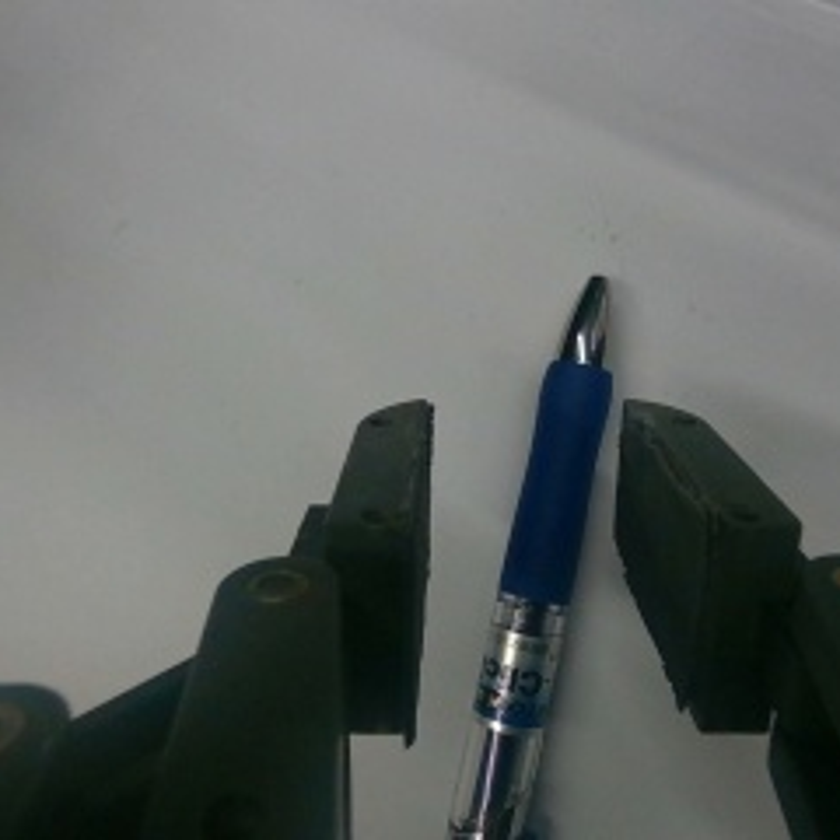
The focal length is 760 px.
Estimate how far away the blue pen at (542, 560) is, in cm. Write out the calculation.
Real size: about 1.1 cm
Endpoints: (506, 554), (575, 567)
Size in the image = sqrt((575 - 506)^2 + (567 - 554)^2) = 70 px
Depth = focal length * real size / size in the image = 760 * 1.1 / 70 = 11.9 cm
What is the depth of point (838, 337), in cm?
12.0
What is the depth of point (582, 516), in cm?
12.3
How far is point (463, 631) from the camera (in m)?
0.131
